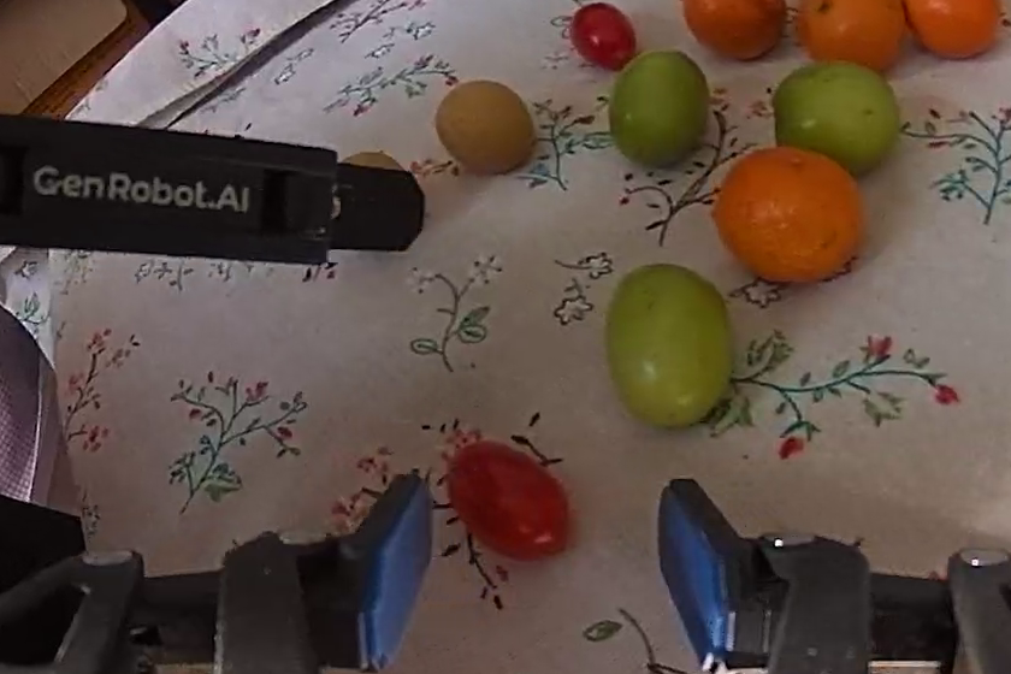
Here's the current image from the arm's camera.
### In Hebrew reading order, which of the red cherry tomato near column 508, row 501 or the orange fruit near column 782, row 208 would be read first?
The orange fruit

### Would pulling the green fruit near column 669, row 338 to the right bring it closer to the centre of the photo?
No

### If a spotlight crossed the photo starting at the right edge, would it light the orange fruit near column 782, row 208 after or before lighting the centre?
Before

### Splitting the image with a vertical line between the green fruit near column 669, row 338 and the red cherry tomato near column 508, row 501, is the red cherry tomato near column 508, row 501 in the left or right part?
Left

